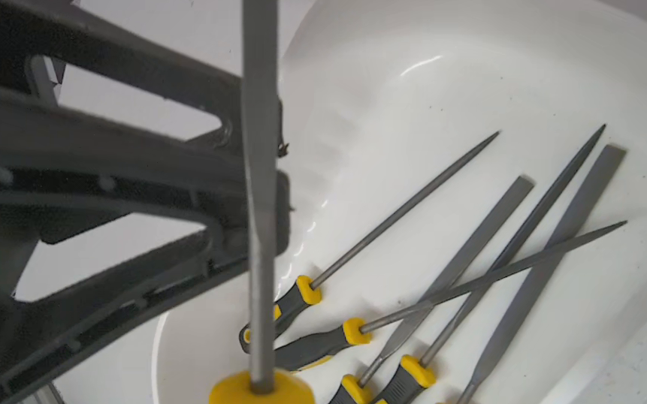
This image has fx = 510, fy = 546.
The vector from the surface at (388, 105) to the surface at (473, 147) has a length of 4.8 cm.
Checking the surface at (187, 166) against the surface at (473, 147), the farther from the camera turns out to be the surface at (473, 147).
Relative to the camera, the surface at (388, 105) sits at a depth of 27.3 cm.
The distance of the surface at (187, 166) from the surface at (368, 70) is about 20.2 cm.
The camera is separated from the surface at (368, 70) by 27.2 cm.
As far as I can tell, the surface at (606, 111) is 22.4 cm from the camera.
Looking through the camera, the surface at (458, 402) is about 23.3 cm away.
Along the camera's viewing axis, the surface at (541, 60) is 23.7 cm out.
